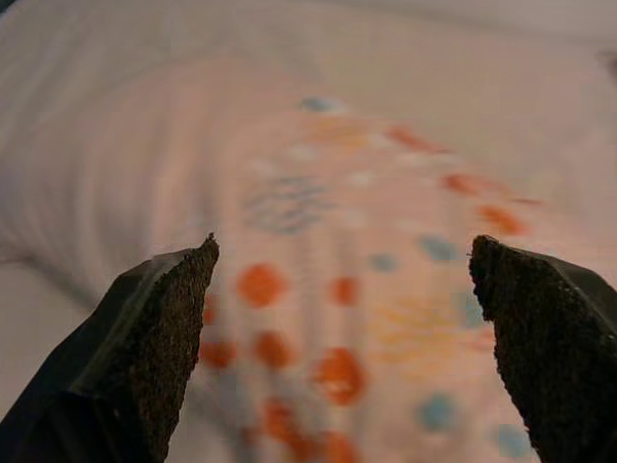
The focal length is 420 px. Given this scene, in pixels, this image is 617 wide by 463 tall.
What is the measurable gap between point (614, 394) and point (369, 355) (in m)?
0.209

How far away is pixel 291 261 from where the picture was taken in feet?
0.944

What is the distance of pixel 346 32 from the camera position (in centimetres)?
80.2

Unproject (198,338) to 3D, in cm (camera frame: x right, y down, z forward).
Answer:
(-2.6, 2.6, 9.9)

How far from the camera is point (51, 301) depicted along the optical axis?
40.6 cm

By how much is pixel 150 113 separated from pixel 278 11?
22.57 inches

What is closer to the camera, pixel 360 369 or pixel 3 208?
pixel 360 369

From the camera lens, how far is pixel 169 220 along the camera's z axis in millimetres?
301

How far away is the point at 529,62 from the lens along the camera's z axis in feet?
2.648

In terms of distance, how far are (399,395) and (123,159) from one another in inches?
10.57

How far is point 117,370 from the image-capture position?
0.061m

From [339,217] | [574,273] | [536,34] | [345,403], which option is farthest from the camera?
[536,34]

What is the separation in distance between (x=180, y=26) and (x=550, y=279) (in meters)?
0.846

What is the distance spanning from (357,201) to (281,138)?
0.090m

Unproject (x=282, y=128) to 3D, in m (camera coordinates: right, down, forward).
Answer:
(-0.022, -0.089, 0.357)

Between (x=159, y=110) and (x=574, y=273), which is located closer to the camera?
(x=574, y=273)

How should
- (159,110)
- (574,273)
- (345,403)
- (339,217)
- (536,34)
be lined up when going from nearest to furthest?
1. (574,273)
2. (345,403)
3. (339,217)
4. (159,110)
5. (536,34)

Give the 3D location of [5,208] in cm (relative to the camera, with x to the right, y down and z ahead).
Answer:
(-27.6, -2.1, 37.0)

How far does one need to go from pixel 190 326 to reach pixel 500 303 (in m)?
0.071

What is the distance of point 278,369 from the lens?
0.876ft

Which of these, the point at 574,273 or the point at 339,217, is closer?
the point at 574,273

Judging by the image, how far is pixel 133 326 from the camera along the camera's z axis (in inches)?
2.61

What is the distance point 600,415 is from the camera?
0.064 meters
